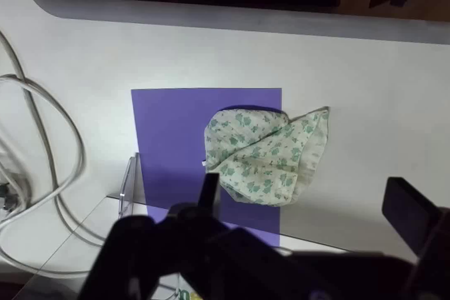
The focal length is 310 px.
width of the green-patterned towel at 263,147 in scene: 8 inches
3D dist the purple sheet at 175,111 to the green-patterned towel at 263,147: 7 inches
